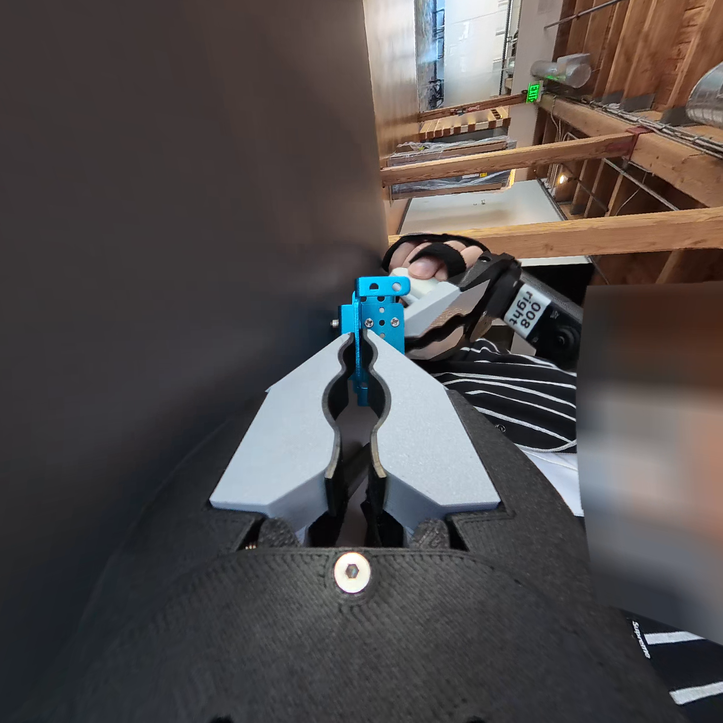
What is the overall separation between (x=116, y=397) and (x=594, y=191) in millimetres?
6387

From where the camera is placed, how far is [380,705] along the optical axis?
0.04m

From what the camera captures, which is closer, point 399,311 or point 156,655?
point 156,655

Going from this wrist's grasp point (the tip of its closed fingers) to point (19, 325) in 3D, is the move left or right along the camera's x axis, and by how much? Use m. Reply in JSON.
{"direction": "left", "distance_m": 0.058}

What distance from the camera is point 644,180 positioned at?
342.0 cm

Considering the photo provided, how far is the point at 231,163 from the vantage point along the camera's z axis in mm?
98

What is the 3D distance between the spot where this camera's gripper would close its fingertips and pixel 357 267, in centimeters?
9.3

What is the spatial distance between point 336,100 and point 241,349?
0.549 ft

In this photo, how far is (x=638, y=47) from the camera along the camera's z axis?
366.7 cm

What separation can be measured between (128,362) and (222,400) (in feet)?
0.11

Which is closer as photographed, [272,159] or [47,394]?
[47,394]

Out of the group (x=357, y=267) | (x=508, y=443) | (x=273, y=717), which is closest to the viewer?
(x=273, y=717)

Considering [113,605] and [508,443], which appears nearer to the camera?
[113,605]

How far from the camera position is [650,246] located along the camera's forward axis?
186.5 centimetres

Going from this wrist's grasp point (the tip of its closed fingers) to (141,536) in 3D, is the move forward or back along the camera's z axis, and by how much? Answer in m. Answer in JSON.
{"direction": "back", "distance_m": 0.094}

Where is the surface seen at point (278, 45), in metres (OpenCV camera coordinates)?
(-0.033, -0.125, 0.120)

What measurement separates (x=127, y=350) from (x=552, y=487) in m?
0.10

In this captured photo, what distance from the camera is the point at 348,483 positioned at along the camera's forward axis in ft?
0.64

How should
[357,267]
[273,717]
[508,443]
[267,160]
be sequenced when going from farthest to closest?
[357,267] > [267,160] > [508,443] > [273,717]

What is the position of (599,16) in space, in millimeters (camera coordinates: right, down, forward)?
(3717, -5394, 4741)

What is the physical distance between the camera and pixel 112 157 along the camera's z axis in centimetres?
6.5

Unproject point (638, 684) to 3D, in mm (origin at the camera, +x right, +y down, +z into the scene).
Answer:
(38, 45, 42)

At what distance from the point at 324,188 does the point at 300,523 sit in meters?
0.16

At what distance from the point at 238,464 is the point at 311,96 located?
0.564ft

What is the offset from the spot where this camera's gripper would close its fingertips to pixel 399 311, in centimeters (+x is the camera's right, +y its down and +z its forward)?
(2.0, -1.1, 0.1)

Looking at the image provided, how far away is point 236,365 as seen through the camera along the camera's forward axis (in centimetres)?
10.5

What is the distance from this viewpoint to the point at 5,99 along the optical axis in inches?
1.93
